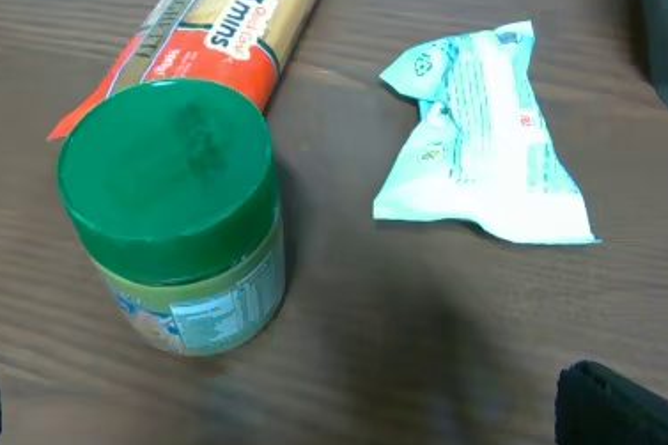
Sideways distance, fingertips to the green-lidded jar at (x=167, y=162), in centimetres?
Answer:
It's 3.1 cm left.
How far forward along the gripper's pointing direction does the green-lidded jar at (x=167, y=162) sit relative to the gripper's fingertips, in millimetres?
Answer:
Roughly 86 mm.
